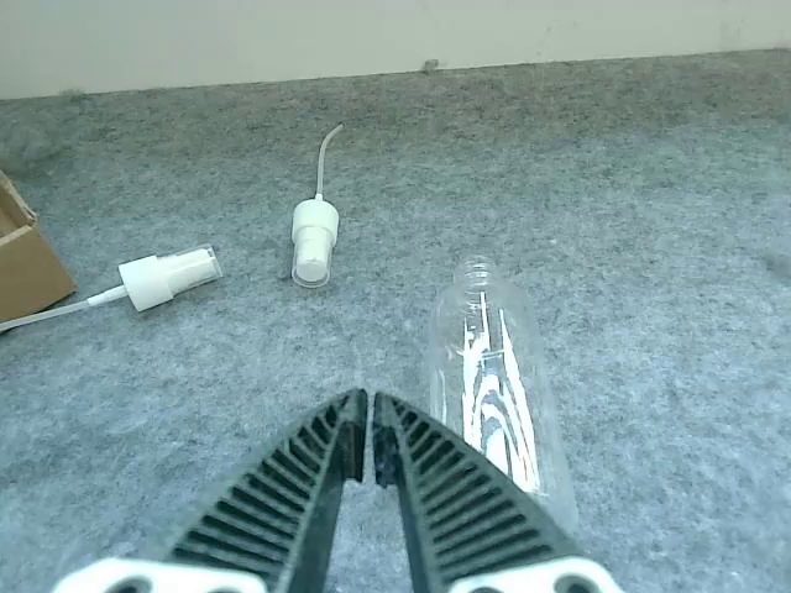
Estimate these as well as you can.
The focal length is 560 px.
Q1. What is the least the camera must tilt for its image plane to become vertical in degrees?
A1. 47

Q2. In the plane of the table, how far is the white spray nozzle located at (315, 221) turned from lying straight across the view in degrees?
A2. 83

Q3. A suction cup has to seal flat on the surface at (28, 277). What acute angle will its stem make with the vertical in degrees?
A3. 88

